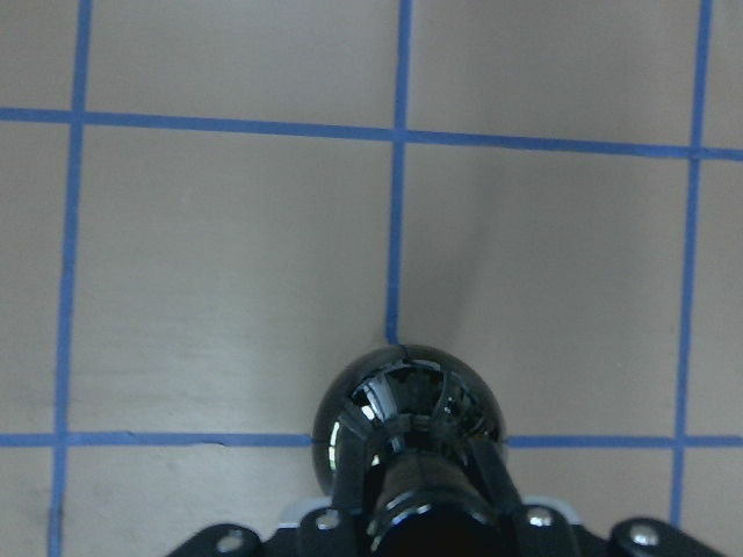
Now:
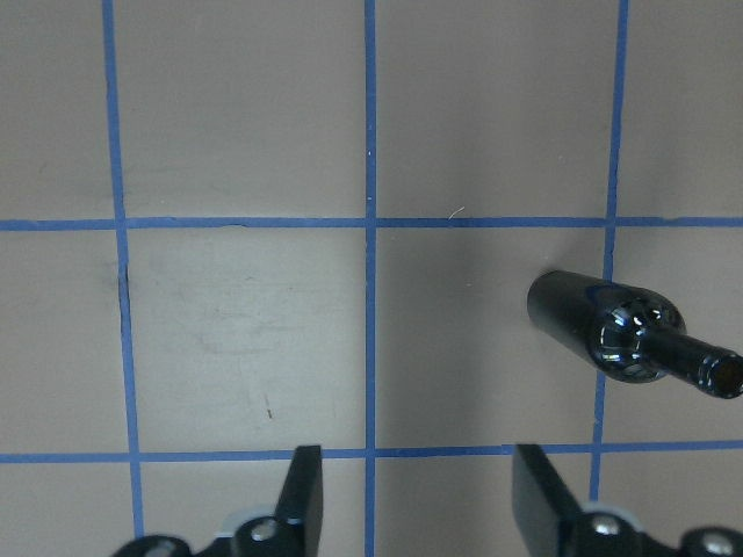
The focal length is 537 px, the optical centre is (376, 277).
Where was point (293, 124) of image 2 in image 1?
[290, 318]
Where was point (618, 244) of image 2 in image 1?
[688, 471]
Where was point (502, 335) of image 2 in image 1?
out of view
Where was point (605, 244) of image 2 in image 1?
[673, 471]
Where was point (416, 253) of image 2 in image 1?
hidden
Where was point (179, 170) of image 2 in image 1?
[142, 372]
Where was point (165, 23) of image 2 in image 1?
[139, 194]
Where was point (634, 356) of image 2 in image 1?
out of view
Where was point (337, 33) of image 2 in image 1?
[350, 211]
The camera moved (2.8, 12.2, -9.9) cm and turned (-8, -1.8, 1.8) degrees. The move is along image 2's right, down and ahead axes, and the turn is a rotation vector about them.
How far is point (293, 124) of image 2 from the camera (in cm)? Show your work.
Match in image 1: (290, 318)
Lens distortion: small
With the camera's turn undone = (290, 318) rotated by (8, 1.8, -1.8) degrees = (307, 245)
Parallax in y = 245 - 124 = 121 px
Pixels from centre = 245 - 277 = -32 px
Depth = (focal length · move down - pixels from centre · move ahead) / parallax = (537 · 12.2 - (-32) · (-9.9)) / 121 = (6551.4 - 316.8) / 121 = 6234.6 / 121 = 51.5 cm
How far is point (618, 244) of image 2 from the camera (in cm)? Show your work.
Match in image 1: (688, 471)
Lens distortion: small
With the camera's turn undone = (688, 471) rotated by (8, 1.8, -1.8) degrees = (703, 383)
Parallax in y = 383 - 244 = 139 px
Pixels from centre = 383 - 277 = 106 px
Depth = (focal length · move down - pixels from centre · move ahead) / parallax = (537 · 12.2 - 106 · (-9.9)) / 139 = (6551.4 - (-1049.4)) / 139 = 7600.8 / 139 = 54.7 cm
